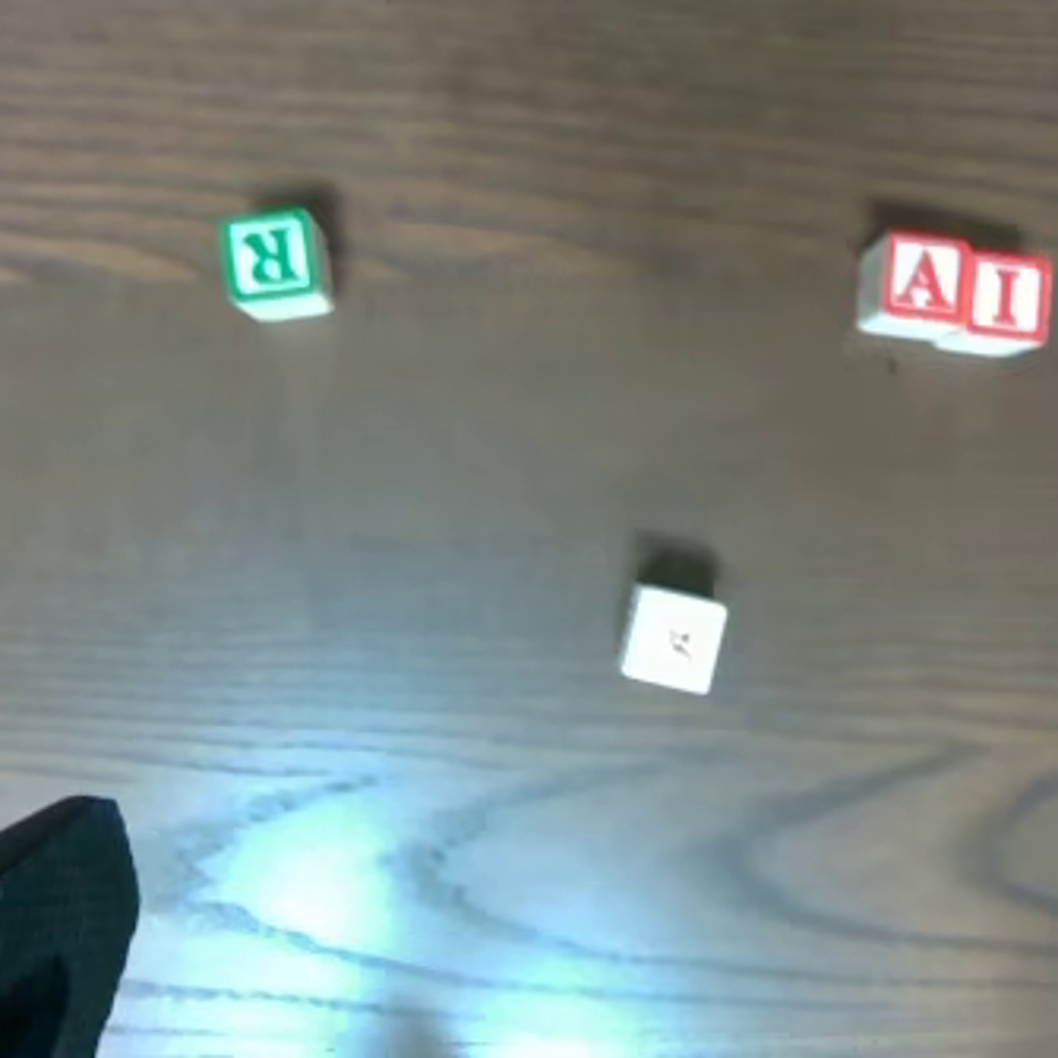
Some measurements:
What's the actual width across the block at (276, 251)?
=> 3.5 cm.
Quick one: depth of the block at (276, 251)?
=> 34.3 cm.
